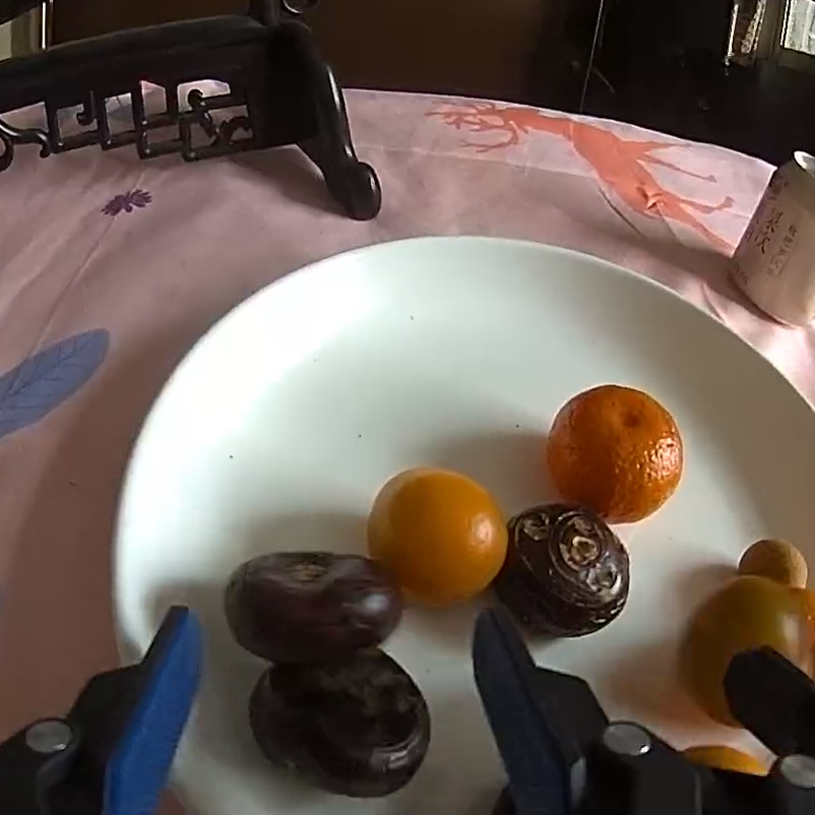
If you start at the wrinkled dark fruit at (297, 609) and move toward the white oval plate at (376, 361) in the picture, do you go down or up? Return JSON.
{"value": "up"}

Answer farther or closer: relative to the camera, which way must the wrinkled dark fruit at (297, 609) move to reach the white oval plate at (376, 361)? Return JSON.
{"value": "farther"}

